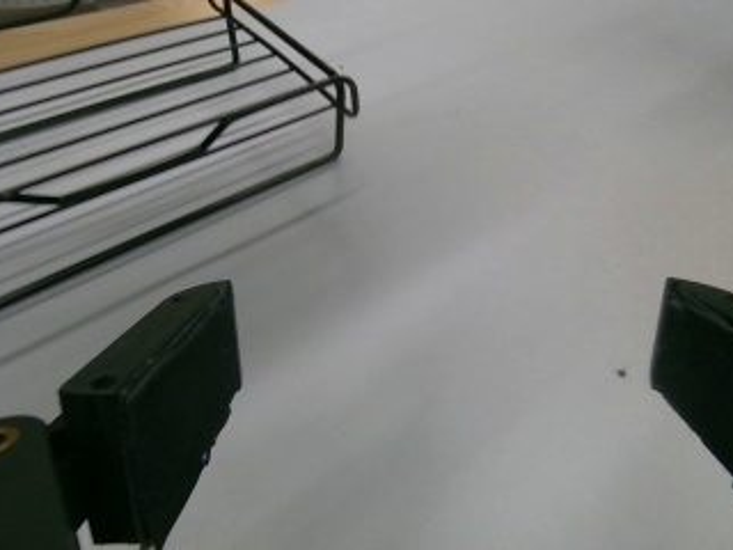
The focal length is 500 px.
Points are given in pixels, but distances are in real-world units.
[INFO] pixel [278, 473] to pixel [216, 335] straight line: 3.7 in.
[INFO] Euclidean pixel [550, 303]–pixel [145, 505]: 6.9 in.
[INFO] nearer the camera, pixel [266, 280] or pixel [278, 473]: Pixel [278, 473].
